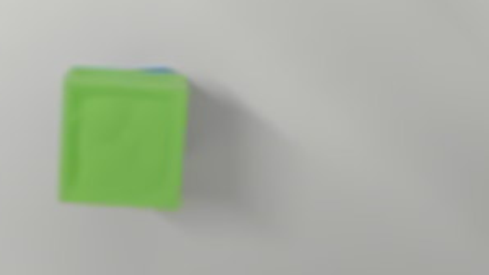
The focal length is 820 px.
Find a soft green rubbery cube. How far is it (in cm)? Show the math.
Position in the image: (123, 114)
Endpoints: (63, 132), (183, 141)
Apparent span = sqrt((183 - 63)^2 + (141 - 132)^2) = 120 px
Physical span: about 5.2 cm
Distance = focal length * physical span / apparent span = 820 * 5.2 / 120 = 35.5 cm
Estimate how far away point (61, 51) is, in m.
0.44
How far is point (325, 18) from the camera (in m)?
0.43
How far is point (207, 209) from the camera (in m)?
0.46
